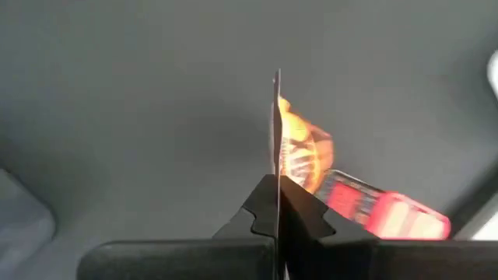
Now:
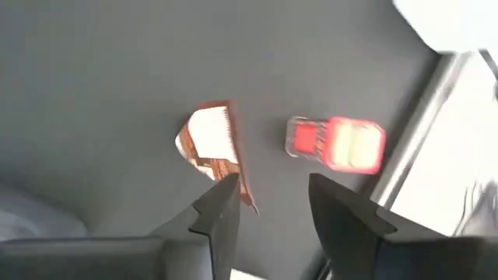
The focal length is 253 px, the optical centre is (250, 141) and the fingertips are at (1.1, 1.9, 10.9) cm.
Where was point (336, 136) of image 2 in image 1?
[387, 214]
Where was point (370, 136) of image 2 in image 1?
[430, 226]
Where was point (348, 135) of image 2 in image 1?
[403, 216]
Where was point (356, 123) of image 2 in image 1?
[416, 204]
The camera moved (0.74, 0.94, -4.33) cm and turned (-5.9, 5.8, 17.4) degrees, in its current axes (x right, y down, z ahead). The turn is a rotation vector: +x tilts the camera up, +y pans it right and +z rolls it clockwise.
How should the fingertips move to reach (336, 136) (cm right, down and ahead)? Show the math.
In image 1: (387, 214)
Lens distortion: small
Corrected for the turn = (387, 214) rotated by (5.9, -5.8, -17.4) degrees = (365, 147)
Shift in x = 365 - 336 = 29 px
Pixels from centre = 365 - 250 = 115 px
Depth = (focal length × move right - pixels from centre × move ahead) / shift = (253 × 0.74 - 115 × (-4.33)) / 29 = (187.22 - (-497.95)) / 29 = 685.17 / 29 = 23.6 cm
Right of the camera = (x - centre x) × depth / focal length = (336 - 250) × 23.6 / 253 = 8.0 cm
Down from the camera = (y - centre y) × depth / focal length = (136 - 141) × 23.6 / 253 = -0.5 cm
From the fingertips = (right, down, depth) - fingertips = (8.0, -0.5, 23.6) - (1.1, 1.9, 10.9) = (6.9, -2.4, 12.7) cm
If I closed now, would that point be between the fingertips? no
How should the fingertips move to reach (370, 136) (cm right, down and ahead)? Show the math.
In image 1: (430, 226)
Lens distortion: small
Corrected for the turn = (430, 226) rotated by (5.9, -5.8, -17.4) degrees = (403, 145)
Shift in x = 403 - 370 = 33 px
Pixels from centre = 403 - 250 = 153 px
Depth = (focal length × move right - pixels from centre × move ahead) / shift = (253 × 0.74 - 153 × (-4.33)) / 33 = (187.22 - (-662.49)) / 33 = 849.71 / 33 = 25.7 cm
Right of the camera = (x - centre x) × depth / focal length = (370 - 250) × 25.7 / 253 = 12.2 cm
Down from the camera = (y - centre y) × depth / focal length = (136 - 141) × 25.7 / 253 = -0.5 cm
From the fingertips = (right, down, depth) - fingertips = (12.2, -0.5, 25.7) - (1.1, 1.9, 10.9) = (11.1, -2.4, 14.8) cm
If I closed now, would that point be between the fingertips? no
